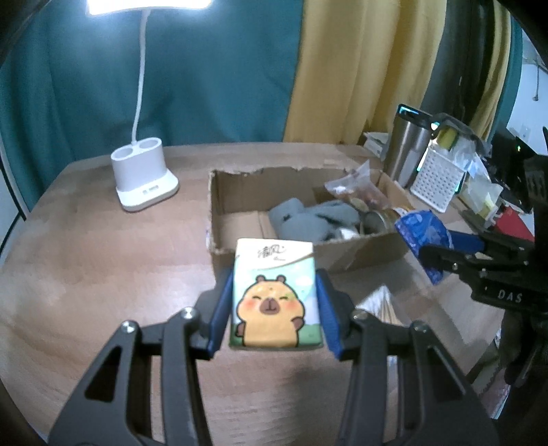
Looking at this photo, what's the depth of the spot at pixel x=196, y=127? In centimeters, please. 42.2 centimetres.
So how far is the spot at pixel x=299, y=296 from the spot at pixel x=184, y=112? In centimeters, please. 44.9 centimetres.
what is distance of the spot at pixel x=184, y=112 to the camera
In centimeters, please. 38.5 centimetres.
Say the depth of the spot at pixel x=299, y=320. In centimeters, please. 9.3 centimetres.
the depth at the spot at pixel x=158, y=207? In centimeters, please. 27.9 centimetres.
